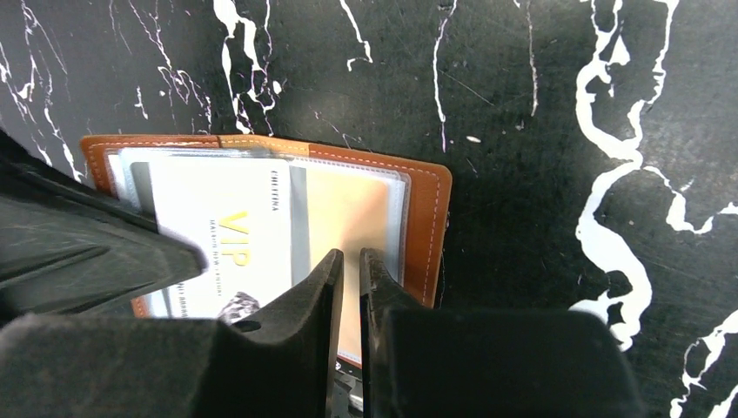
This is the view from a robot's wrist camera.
How far away does the point at x=30, y=203 sit from the point where this was shot in centimetres? Number only.
13.1
What distance is the white card at x=222, y=226 from the camera at in centimetres? Number only.
16.2
Between the card holder at x=428, y=205 and the point at x=466, y=66, which is at greater depth?
card holder at x=428, y=205
Which of the point at x=338, y=301 and the point at x=563, y=24 is at the front, depth-wise?
point at x=563, y=24
Who's farther from the camera here, the point at x=504, y=205 or the point at x=320, y=255?
point at x=320, y=255
How far are the card holder at x=428, y=205 and the white card at x=222, y=226 from each other in centimetres? Number only.
8.9
